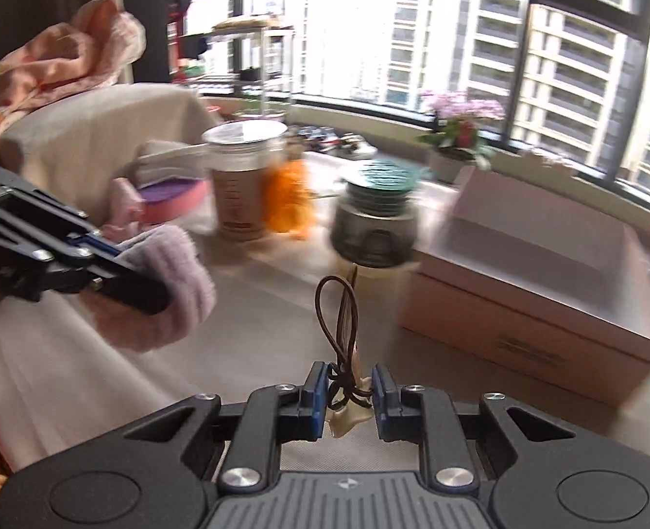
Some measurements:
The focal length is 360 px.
[request] Please compute the straight-line distance between the surface at column 379, row 18 and the surface at column 102, row 143. Report lengths in cm. Tell me briefly.
[reply] Around 214.2 cm.
[request] From the camera, how far is the surface at column 296, row 283? Report lengths in cm. Tell me briefly.
[reply] Somewhere near 30.9 cm.
[request] Is the gap between the camera and the surface at column 103, row 383 smaller than 44 cm? Write 1 for yes and 0 for no.
[reply] 1
[request] Estimate the distance from the camera to the surface at column 646, row 249. Report lengths in cm. Tell me briefly.
[reply] Looks like 143.3 cm.
[request] Seen from the camera, which is farther off, the surface at column 102, row 143 or the surface at column 156, row 152? Tell me briefly.
[reply] The surface at column 156, row 152 lies farther out.
[request] Please tell me the depth of the surface at column 185, row 180 as seen from the camera. Report lengths in cm. Tell me briefly.
[reply] 39.9 cm.
